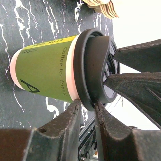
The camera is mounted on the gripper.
**Question:** How far past the fingertips, in the pointing direction, is the takeout coffee @ [45, 73]? Report lengths in meters. Round it.
**Answer:** The approach depth from the fingertips to the takeout coffee @ [45, 73] is about 0.02m.

**Question:** Left or right: where is the takeout coffee @ [45, 73] relative to the jaws?
**Answer:** In the photo, the takeout coffee @ [45, 73] is found to the left of the gripper.

**Question:** From the tips of the fingers, how far is it to the black lid @ [94, 62]? Report lengths in meters. Round it.
**Answer:** The gap from the gripper tips to the black lid @ [94, 62] is around 0.04m.

